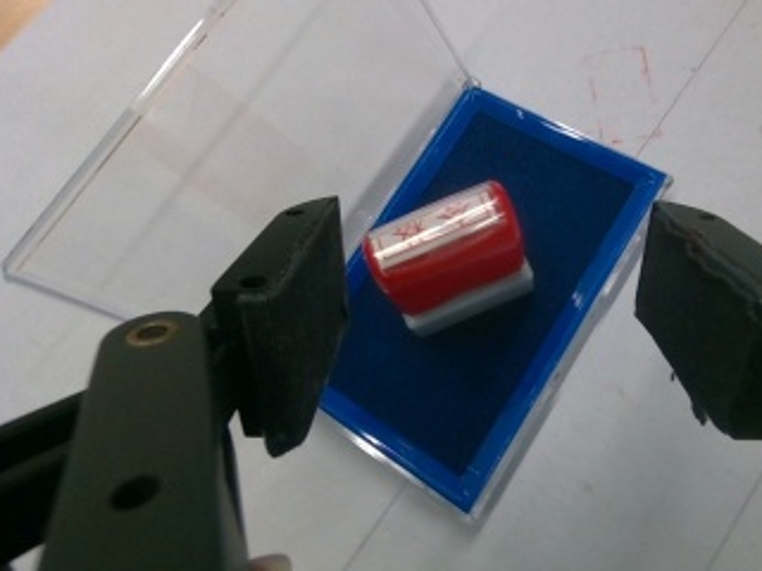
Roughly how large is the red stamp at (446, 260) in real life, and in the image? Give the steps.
True size ≈ 3.9 cm
Edges: (380, 289), (520, 230)
Apparent size = sqrt((520 - 380)^2 + (289 - 230)^2) = 152 px
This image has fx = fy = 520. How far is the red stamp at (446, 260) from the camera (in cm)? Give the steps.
Depth = focal length * true size / apparent size = 520 * 3.9 / 152 = 13.3 cm
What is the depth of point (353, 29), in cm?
23.4
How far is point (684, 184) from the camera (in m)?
0.195
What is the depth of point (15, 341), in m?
0.215
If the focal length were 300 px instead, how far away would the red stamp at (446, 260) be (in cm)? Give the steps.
Depth = focal length * true size / apparent size = 300 * 3.9 / 152 = 7.7 cm
